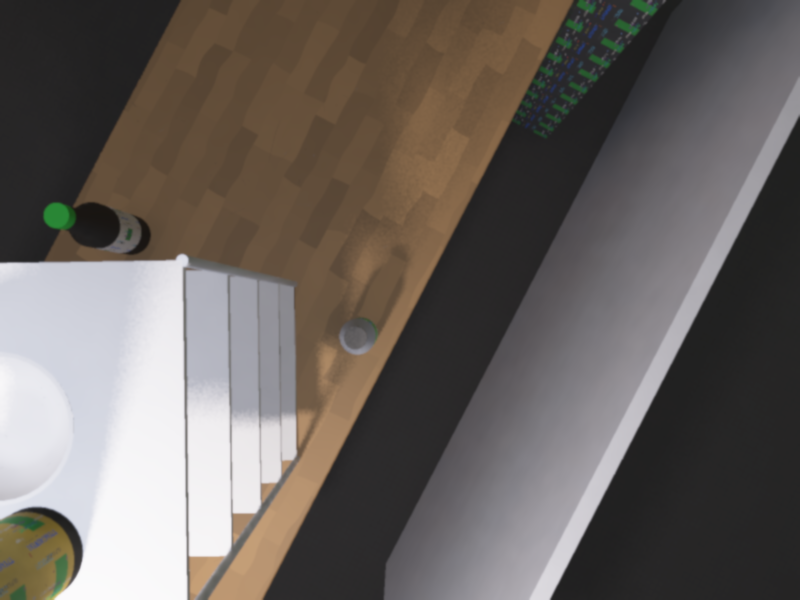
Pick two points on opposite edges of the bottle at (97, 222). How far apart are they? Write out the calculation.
Actual span ≈ 5.7 cm
Edges: (92, 247), (101, 204)
Span in the image = sqrt((101 - 92)^2 + (247 - 204)^2) = 44 px
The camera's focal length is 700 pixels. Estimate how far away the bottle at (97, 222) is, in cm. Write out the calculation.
Distance = focal length * actual span / span in the image = 700 * 5.7 / 44 = 90.7 cm
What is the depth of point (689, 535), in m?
1.881
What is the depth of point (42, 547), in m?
0.469
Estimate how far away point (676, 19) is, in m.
1.768
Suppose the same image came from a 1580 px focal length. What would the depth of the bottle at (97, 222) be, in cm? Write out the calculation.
Distance = focal length * actual span / span in the image = 1580 * 5.7 / 44 = 204.7 cm
